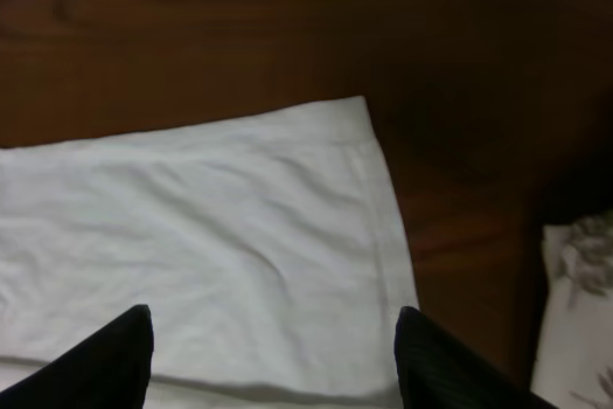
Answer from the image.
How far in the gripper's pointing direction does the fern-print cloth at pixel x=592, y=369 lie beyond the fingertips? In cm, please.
7.2 cm.
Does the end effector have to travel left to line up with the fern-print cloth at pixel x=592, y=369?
No.
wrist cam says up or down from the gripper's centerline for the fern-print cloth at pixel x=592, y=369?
Down.
